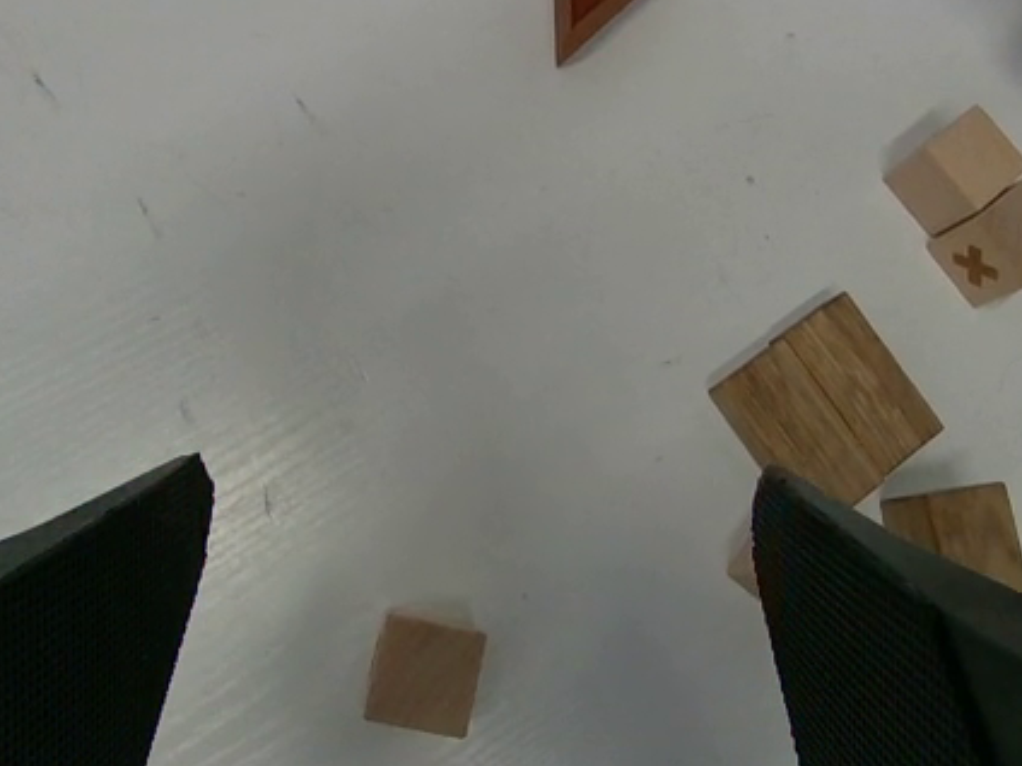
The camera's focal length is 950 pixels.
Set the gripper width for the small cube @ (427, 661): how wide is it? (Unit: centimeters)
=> 3 cm
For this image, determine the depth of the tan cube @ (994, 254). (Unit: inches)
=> 13 in
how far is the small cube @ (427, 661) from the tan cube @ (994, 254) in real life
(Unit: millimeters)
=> 237 mm
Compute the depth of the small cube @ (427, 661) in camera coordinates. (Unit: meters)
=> 0.27 m
